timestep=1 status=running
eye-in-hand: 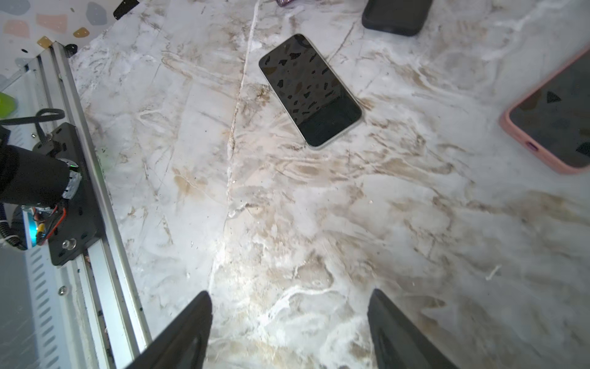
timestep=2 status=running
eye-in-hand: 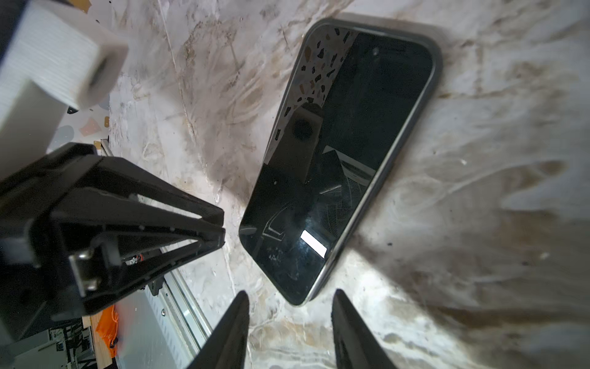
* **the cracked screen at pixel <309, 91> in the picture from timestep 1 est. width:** 3 inches.
